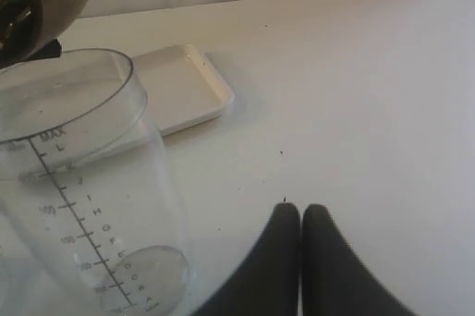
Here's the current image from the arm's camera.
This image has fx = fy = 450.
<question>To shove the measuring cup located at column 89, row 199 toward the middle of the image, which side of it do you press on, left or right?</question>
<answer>left</answer>
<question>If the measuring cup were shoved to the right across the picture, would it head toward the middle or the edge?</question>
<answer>the middle</answer>
